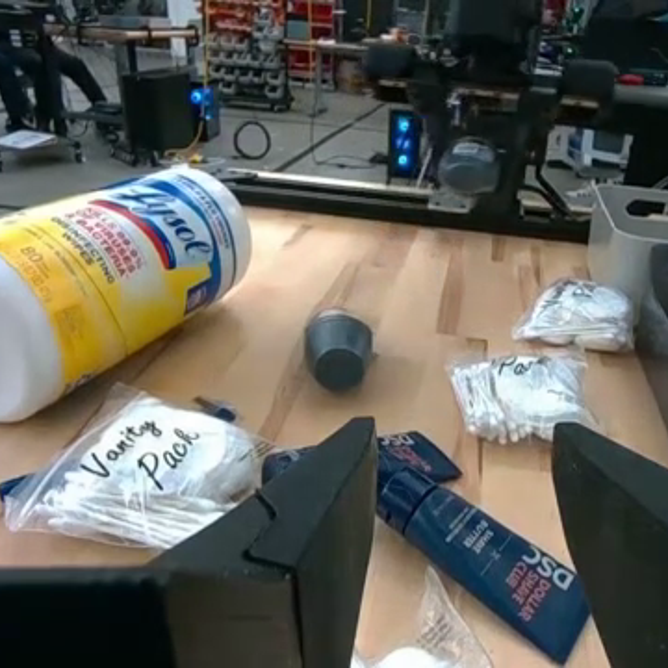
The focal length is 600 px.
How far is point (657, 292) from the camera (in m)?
0.474
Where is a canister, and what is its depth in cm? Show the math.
Pixel: (64, 279)
Edges: (48, 203), (95, 374)
Span in pixels = sqrt((95 - 48)^2 + (374 - 203)^2) = 177 px
Real span: about 10.3 cm
Distance = focal length * real span / span in pixels = 600 * 10.3 / 177 = 34.9 cm
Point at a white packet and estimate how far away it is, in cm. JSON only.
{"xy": [138, 472], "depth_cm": 27.1}
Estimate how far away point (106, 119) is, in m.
3.432
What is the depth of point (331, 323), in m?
0.406
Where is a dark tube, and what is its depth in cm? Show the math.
Pixel: (490, 565)
Edges: (453, 580), (499, 523)
Span in pixels = sqrt((499 - 453)^2 + (580 - 523)^2) = 73 px
Real span: about 3.2 cm
Distance = focal length * real span / span in pixels = 600 * 3.2 / 73 = 26.3 cm
